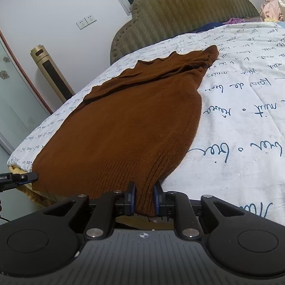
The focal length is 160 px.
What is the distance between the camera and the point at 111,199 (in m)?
0.087

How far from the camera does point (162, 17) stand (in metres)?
1.197

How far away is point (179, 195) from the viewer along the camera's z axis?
0.094 metres

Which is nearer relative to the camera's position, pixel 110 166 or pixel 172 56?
pixel 110 166

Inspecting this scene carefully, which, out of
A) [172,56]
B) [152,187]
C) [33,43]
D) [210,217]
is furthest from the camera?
[33,43]

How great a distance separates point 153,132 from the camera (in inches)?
8.02

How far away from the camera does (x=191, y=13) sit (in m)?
1.212

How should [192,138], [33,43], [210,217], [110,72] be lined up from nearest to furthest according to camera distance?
[210,217], [192,138], [110,72], [33,43]

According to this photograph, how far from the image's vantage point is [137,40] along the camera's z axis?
4.187ft

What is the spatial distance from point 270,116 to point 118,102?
0.306 metres

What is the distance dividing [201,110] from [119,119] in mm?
145

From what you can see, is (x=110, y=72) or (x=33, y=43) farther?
(x=33, y=43)

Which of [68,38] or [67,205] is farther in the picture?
[68,38]

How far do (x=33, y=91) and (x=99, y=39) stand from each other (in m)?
0.779

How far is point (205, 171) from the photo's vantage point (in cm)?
14.3

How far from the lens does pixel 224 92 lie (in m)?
0.216

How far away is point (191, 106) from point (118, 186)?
5.53 inches

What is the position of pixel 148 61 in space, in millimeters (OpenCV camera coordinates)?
(25, -331, 607)

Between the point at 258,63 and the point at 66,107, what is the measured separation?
0.661 meters

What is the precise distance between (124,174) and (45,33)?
161.9 cm

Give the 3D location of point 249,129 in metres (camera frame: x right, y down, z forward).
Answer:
(0.117, -0.015, 0.151)

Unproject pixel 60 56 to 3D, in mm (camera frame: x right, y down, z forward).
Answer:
(-751, -793, 1210)

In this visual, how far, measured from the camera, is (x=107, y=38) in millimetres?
1245
